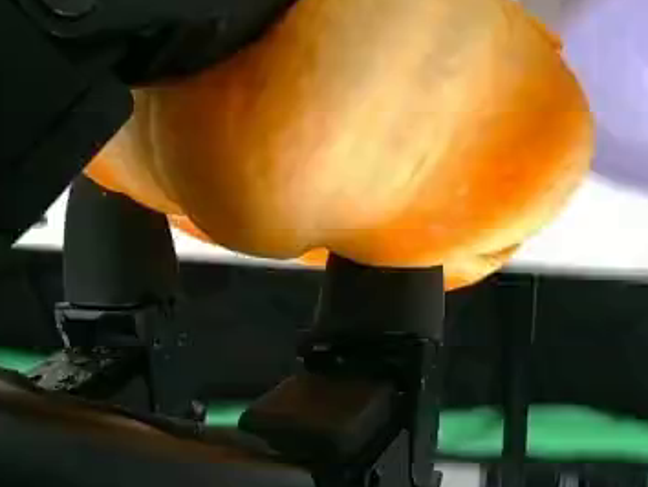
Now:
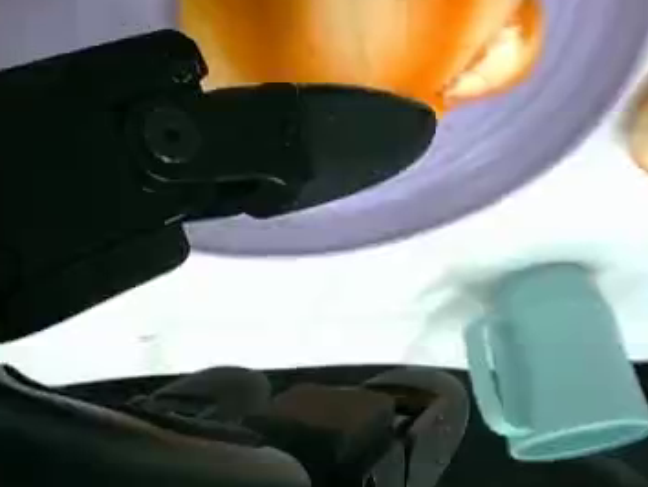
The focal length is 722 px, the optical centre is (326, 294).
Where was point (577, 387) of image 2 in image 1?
out of view
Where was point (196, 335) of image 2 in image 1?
[559, 235]
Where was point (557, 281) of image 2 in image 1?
out of view
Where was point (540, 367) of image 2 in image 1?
out of view
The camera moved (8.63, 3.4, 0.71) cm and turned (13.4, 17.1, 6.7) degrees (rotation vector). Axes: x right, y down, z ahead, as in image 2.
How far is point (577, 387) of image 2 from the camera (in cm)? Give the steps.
Match in image 1: out of view, so can't triangulate
Estimated depth ≈ 38.1 cm
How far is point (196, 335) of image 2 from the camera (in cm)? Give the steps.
Match in image 1: (559, 235)
Lens distortion: small
Without the rotation = (559, 235) rotated by (-13.4, -17.1, -6.7) degrees = (338, 391)
Shift in x = 338 - 196 = 142 px
Pixels from centre = 338 - 326 = 12 px
Depth = (focal length × move right - pixels from centre × move ahead) / shift = (722 × 8.63 - 12 × 0.71) / 142 = (6230.86 - 8.52) / 142 = 6222.34 / 142 = 43.8 cm
